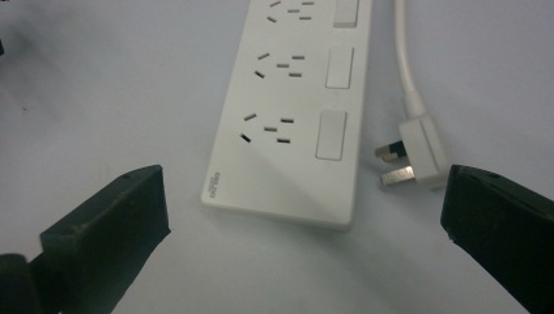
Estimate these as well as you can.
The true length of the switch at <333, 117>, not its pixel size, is 2.8 cm.
